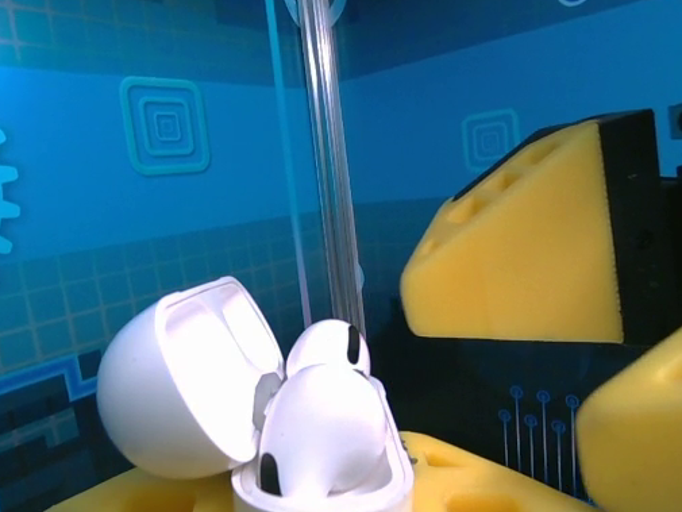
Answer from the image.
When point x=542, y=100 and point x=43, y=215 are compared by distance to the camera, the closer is point x=43, y=215.
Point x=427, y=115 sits 74 cm from the camera.
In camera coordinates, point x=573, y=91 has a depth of 62 cm.
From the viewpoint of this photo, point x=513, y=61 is 66 cm away.
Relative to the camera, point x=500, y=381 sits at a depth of 75 cm.
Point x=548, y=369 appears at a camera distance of 70 cm.
